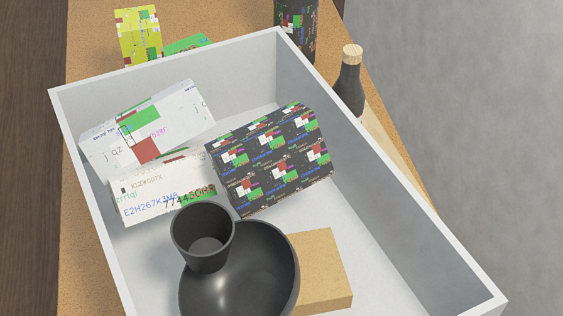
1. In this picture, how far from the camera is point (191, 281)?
83.3 cm
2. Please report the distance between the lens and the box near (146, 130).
88.0 cm
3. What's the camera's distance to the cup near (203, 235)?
82.9 cm
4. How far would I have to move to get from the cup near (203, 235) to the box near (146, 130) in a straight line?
18.0 cm
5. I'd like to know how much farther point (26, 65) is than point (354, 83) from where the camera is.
167.0 cm
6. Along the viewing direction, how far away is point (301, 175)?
85.3 cm
